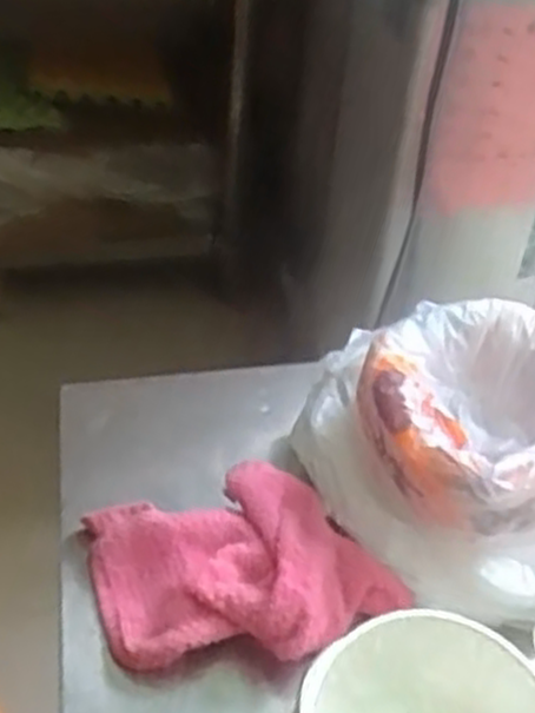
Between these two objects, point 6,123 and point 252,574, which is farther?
point 6,123

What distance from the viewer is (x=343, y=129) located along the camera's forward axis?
150.1 cm

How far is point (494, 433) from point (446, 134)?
58.5cm

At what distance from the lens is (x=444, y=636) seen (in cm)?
59.2

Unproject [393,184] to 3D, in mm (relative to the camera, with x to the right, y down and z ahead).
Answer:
(199, -273, 1457)

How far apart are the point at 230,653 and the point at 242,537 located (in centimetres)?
7.5

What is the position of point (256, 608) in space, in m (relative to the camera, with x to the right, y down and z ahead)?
(-0.006, 0.163, 0.631)

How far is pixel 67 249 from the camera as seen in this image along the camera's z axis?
197.5cm

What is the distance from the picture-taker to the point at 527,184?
126.1cm

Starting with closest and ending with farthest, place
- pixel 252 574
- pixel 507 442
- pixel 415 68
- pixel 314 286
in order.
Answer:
pixel 252 574, pixel 507 442, pixel 415 68, pixel 314 286

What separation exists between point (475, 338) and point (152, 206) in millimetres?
1331

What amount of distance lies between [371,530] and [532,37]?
0.744 metres

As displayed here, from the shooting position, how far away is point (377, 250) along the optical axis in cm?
159.8

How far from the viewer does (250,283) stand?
1902mm

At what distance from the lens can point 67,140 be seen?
1909mm

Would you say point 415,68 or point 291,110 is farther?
point 291,110

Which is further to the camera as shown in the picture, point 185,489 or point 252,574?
point 185,489

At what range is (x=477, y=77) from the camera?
1152mm

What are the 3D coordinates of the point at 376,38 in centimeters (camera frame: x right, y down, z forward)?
(15.0, -44.2, 125.7)

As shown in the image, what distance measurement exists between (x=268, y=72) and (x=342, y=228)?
308 mm

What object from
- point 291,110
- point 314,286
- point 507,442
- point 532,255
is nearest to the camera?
point 507,442

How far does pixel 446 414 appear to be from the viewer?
2.345 feet

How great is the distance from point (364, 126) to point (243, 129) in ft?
1.385
